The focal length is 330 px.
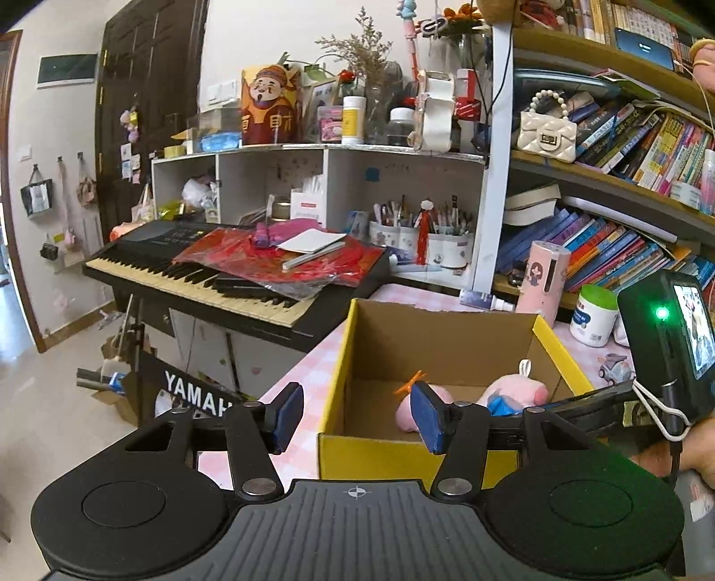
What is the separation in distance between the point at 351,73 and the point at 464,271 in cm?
65.7

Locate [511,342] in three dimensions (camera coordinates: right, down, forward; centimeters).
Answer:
(19.7, 4.3, 39.7)

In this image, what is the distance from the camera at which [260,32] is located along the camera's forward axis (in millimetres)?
894

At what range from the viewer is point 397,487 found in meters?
0.06

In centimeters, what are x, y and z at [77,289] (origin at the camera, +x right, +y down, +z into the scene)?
(-196.4, -13.5, 171.8)

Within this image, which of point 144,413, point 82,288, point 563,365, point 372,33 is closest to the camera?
point 563,365

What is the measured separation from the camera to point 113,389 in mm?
1052

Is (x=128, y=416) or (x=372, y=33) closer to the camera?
(x=372, y=33)

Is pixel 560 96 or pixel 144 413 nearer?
pixel 560 96

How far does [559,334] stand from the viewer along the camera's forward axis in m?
0.58

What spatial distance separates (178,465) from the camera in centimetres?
6.1

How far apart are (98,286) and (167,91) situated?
4.953 feet

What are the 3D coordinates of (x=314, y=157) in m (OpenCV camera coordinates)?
(-0.149, -0.510, 1.033)

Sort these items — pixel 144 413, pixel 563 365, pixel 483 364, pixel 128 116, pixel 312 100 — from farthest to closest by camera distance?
pixel 128 116, pixel 144 413, pixel 312 100, pixel 483 364, pixel 563 365

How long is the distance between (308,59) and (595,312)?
110.3 cm

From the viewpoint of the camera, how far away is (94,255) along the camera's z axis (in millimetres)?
863

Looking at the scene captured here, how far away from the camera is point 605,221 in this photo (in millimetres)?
590

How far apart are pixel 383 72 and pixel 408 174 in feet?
1.08

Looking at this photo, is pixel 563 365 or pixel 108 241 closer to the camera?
pixel 563 365

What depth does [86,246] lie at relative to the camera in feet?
5.62

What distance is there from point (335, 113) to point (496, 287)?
58.7 centimetres

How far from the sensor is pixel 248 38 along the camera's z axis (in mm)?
922

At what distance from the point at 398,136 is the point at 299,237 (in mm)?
353
